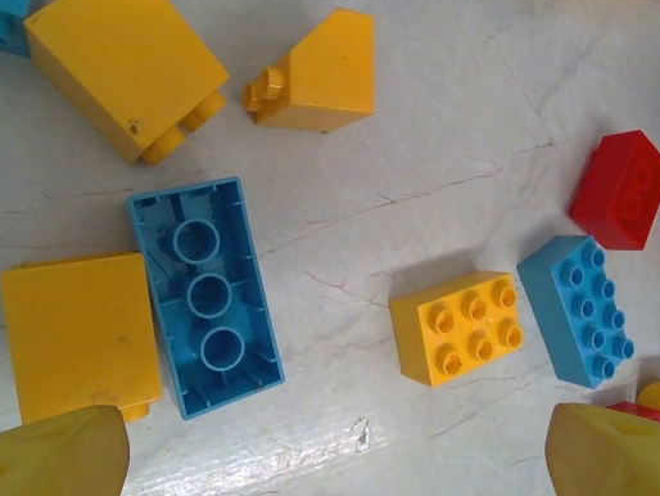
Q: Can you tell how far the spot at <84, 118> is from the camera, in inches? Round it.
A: 6 inches.
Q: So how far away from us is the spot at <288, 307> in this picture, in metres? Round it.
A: 0.18 metres.
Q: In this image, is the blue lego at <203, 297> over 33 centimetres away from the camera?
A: No.
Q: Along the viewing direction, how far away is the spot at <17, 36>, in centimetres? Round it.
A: 13 centimetres.
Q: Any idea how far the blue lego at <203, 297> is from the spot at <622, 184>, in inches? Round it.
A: 8 inches.
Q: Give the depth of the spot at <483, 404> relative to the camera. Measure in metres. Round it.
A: 0.22 metres.
